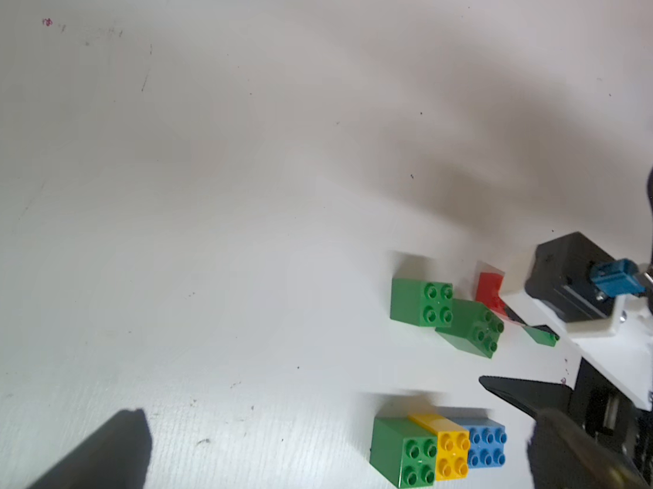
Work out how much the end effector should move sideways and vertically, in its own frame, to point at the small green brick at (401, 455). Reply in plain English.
Aligning the claw with the small green brick at (401, 455) in gripper coordinates takes 4.3 cm to the right and 17.6 cm down.

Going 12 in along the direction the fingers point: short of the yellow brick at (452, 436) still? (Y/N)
N

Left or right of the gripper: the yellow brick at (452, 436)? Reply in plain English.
Relative to the gripper, the yellow brick at (452, 436) is on the right.

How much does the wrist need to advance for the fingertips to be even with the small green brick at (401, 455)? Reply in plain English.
In the gripper's forward direction, the gap from the tips to the small green brick at (401, 455) measures 10.7 cm.

